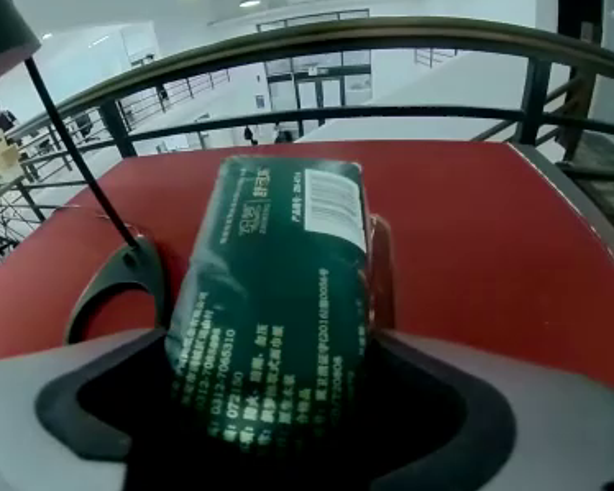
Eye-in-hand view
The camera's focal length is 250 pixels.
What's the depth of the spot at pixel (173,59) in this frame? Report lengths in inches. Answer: Roughly 20.4 inches.
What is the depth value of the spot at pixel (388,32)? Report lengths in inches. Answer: Roughly 17.2 inches.
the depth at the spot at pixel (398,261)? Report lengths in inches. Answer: Roughly 12.3 inches.
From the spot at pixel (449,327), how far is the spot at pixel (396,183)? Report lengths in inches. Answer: Roughly 11.1 inches.
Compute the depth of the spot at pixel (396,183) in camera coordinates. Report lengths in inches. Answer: Roughly 17.5 inches.
